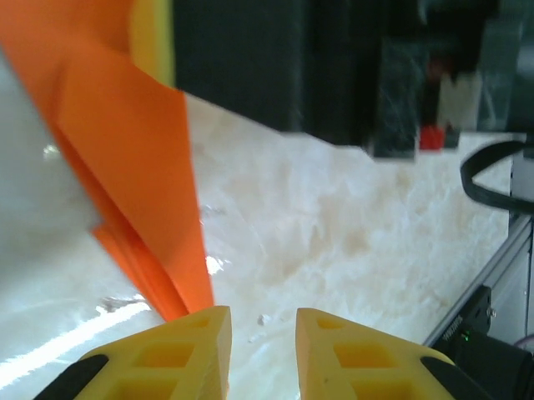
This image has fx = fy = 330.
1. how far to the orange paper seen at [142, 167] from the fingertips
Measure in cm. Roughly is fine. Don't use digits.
eight centimetres
